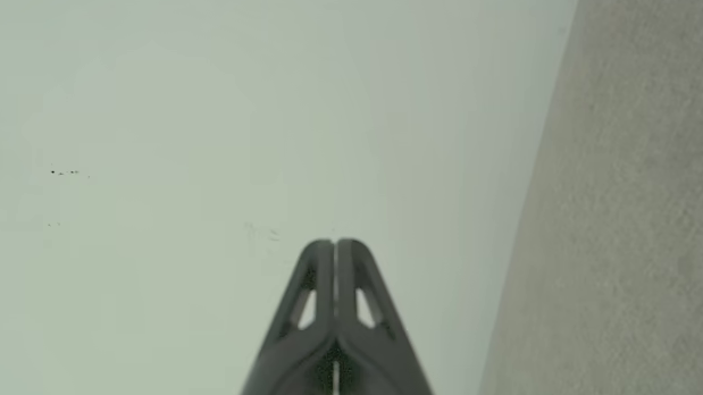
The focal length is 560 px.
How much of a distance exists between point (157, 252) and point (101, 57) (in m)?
0.251

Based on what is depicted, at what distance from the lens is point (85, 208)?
0.665 m

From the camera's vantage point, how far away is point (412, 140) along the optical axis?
64.2 centimetres

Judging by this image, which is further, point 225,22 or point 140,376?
point 140,376

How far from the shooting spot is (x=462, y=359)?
2.703ft

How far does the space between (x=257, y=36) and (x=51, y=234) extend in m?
0.363

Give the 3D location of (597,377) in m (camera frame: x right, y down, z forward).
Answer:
(0.132, 0.096, 0.298)

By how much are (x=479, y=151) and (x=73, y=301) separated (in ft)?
1.851

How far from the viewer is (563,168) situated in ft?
1.198

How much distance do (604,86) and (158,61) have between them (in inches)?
17.62

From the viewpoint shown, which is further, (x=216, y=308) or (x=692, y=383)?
(x=216, y=308)

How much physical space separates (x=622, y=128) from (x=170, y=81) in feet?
1.523

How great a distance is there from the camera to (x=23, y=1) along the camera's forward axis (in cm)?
54.5

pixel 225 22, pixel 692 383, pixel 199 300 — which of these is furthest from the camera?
pixel 199 300

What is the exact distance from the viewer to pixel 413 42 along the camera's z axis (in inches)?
22.92

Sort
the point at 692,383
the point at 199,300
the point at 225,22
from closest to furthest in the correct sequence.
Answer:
the point at 692,383, the point at 225,22, the point at 199,300

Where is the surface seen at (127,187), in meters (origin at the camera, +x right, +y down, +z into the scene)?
(-0.268, -0.012, 0.656)

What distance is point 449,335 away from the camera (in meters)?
0.800

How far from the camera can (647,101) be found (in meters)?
0.260

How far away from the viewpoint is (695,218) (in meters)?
0.222

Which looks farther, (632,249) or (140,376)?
(140,376)

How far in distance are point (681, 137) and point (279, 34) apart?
42.9 cm

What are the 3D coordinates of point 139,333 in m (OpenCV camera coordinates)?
(-0.300, 0.190, 0.765)
